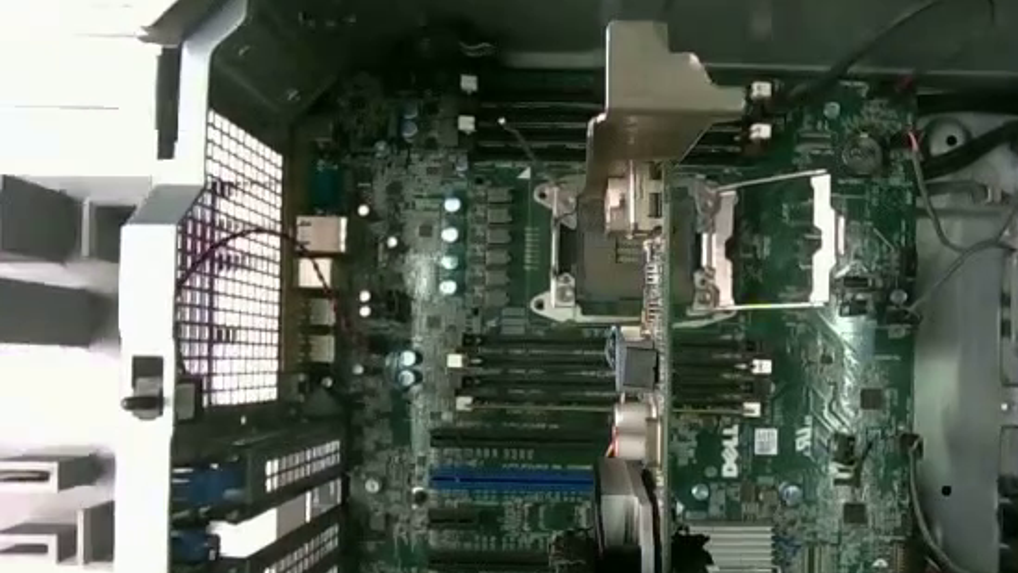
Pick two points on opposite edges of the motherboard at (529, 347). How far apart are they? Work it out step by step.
True span ≈ 29.9 cm
Edge pixels: (307, 343), (911, 355)
Span in the image = √((911 - 307)² + (355 - 343)²) = 604 px
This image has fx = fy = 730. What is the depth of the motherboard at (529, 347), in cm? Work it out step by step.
Depth = focal length · true span / span in the image = 730 · 29.9 / 604 = 36.1 cm
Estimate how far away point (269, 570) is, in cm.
27.9
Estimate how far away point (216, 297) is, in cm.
27.3
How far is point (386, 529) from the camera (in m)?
0.37
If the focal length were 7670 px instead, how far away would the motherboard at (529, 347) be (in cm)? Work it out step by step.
Depth = focal length · true span / span in the image = 7670 · 29.9 / 604 = 379.7 cm
